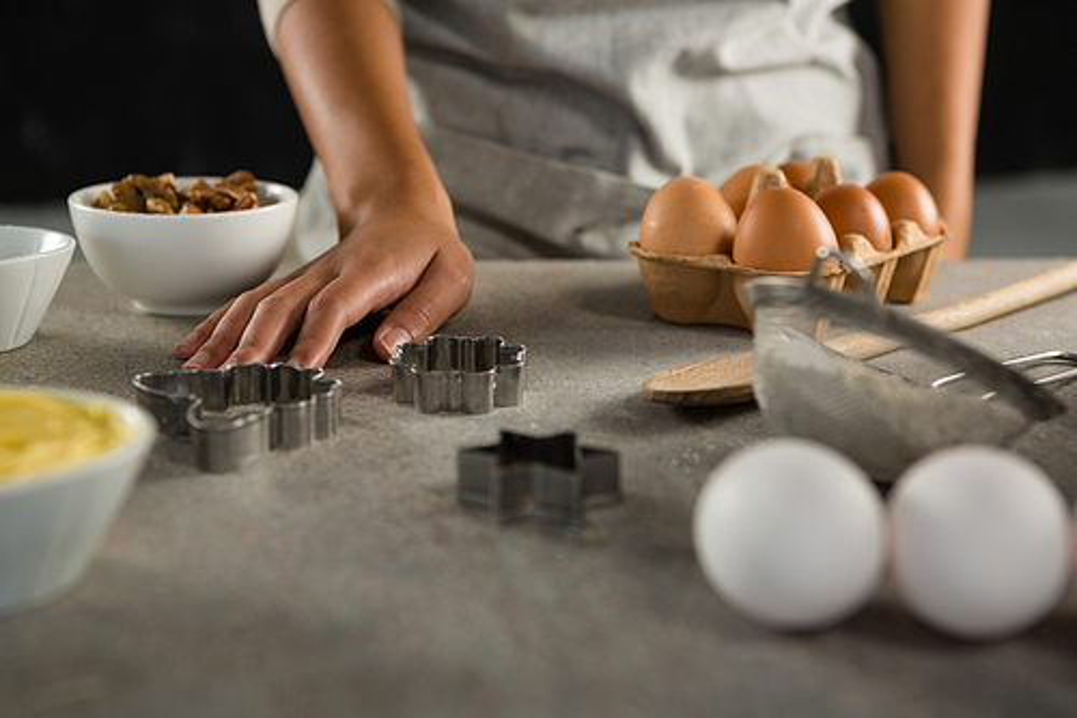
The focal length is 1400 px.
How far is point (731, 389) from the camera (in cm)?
55.4
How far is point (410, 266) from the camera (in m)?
0.66
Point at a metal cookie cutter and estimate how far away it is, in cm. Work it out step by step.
Pixel: (242, 410)
Opposite edges: (138, 402), (339, 410)
Size in pixels = √((339 - 138)² + (410 - 402)²) = 201 px
Real size ≈ 7.5 cm
Depth = focal length × real size / size in pixels = 1400 × 7.5 / 201 = 52.2 cm
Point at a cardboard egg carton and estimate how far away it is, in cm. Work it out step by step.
Pixel: (729, 279)
Opposite edges: (645, 287), (948, 236)
Size in pixels = √((948 - 645)² + (287 - 236)²) = 307 px
Real size ≈ 14.7 cm
Depth = focal length × real size / size in pixels = 1400 × 14.7 / 307 = 67.0 cm
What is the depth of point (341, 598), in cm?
42.4
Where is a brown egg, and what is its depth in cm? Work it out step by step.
Pixel: (782, 231)
Opposite edges: (733, 244), (828, 221)
Size in pixels = √((828 - 733)² + (244 - 221)²) = 98 px
Real size ≈ 4.3 cm
Depth = focal length × real size / size in pixels = 1400 × 4.3 / 98 = 61.4 cm
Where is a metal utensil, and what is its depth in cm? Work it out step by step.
Pixel: (871, 391)
Opposite edges: (754, 335), (1056, 415)
Size in pixels = √((1056 - 754)² + (415 - 335)²) = 312 px
Real size ≈ 10.8 cm
Depth = focal length × real size / size in pixels = 1400 × 10.8 / 312 = 48.5 cm
